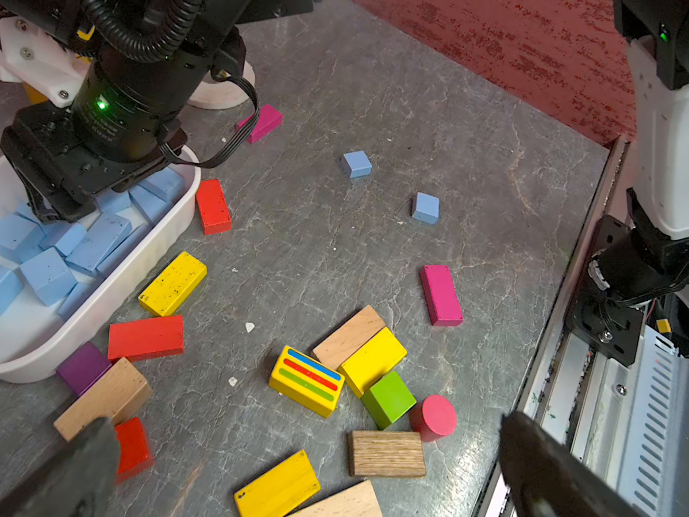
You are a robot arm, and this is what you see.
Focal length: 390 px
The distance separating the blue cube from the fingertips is four hundred twenty-one millimetres.
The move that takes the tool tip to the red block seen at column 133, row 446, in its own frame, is one hundred twenty-five millimetres left, one hundred seventy-six millimetres down and one hundred fourteen millimetres forward.
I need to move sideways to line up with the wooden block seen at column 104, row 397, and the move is one hundred fifty-three millimetres left.
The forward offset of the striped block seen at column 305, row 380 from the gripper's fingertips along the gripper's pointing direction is one hundred sixty-five millimetres.
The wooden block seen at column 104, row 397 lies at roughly two hundred ninety-one millimetres from the camera.
